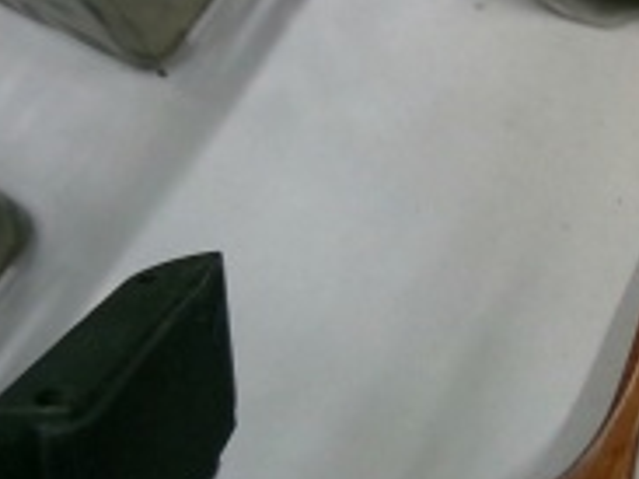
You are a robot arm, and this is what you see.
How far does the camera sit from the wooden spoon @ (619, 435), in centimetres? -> 16.1 cm
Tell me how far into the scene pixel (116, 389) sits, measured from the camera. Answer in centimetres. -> 7.3 cm
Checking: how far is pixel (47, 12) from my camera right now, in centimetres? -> 21.6 cm
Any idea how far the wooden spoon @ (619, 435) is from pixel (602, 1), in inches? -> 4.6 in
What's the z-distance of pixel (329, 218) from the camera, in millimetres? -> 196 mm
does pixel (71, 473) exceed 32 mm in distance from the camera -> yes
